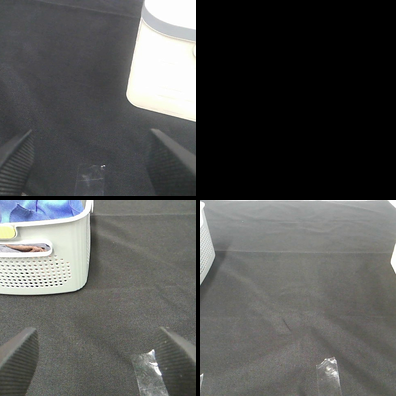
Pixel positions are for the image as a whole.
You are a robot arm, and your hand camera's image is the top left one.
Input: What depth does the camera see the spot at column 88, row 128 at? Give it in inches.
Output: 14.9 in.
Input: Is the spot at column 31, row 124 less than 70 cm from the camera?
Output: Yes.
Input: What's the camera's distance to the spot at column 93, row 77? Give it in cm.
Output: 45.8 cm.
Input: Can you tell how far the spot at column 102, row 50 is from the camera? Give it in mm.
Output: 520 mm.
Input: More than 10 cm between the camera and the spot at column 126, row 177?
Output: Yes.
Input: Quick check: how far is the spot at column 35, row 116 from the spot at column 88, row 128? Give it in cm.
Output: 10.1 cm.
